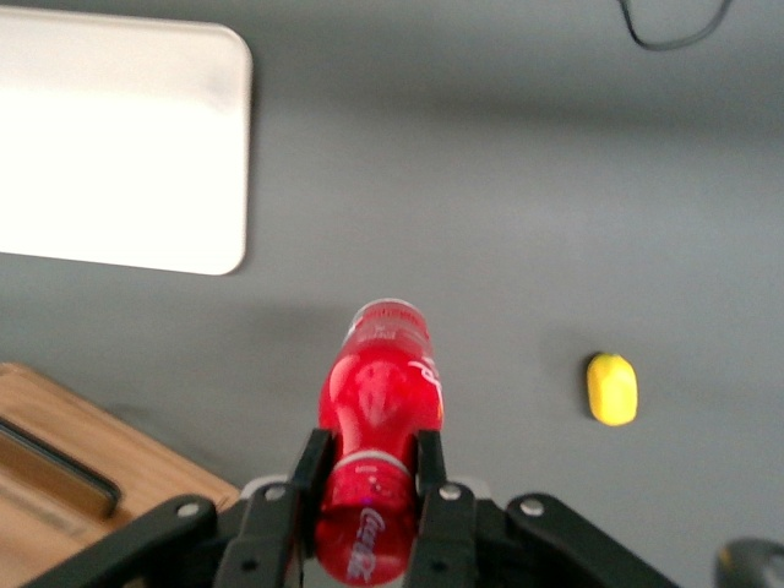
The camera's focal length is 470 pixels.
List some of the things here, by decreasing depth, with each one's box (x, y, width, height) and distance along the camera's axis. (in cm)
- white tray: [0, 7, 251, 267], 52.8 cm
- yellow object: [587, 353, 51, 73], 51.0 cm

